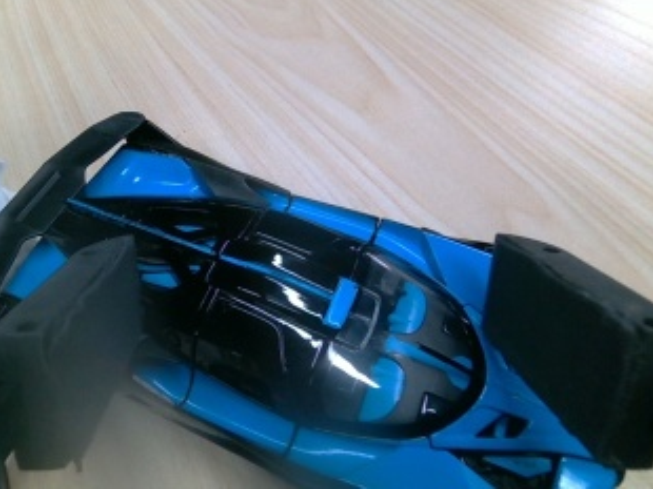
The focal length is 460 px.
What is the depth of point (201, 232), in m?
0.109
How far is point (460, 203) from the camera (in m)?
0.148
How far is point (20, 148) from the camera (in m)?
0.180
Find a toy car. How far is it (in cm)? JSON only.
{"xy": [314, 348], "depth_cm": 9.3}
